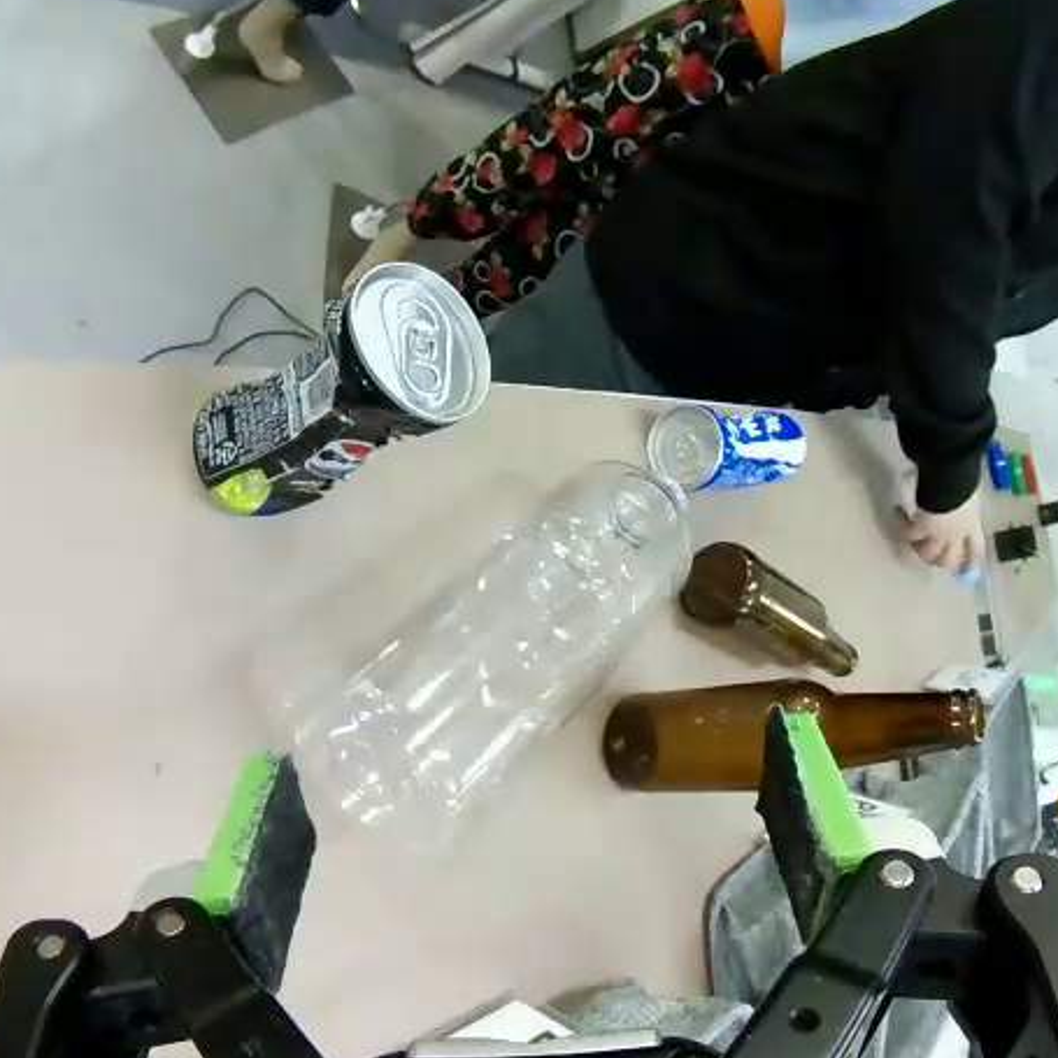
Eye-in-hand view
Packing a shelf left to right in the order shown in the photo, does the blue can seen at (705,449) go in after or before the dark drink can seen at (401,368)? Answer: after
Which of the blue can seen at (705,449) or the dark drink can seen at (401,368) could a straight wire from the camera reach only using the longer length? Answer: the blue can
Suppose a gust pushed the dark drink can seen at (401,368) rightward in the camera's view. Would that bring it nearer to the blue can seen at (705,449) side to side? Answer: yes
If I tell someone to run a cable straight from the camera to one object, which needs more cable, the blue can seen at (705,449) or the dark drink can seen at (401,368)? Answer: the blue can
